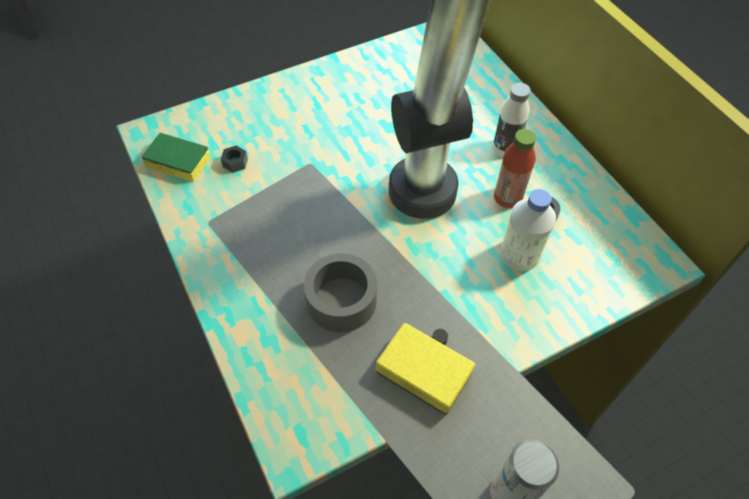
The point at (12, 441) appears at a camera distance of 59.6 inches.
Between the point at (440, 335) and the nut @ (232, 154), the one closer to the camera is the point at (440, 335).
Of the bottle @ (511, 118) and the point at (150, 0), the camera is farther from the point at (150, 0).
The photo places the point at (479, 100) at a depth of 46.5 inches.
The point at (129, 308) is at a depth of 67.4 inches.
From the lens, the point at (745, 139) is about 33.1 inches away.
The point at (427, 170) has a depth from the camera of 38.0 inches.
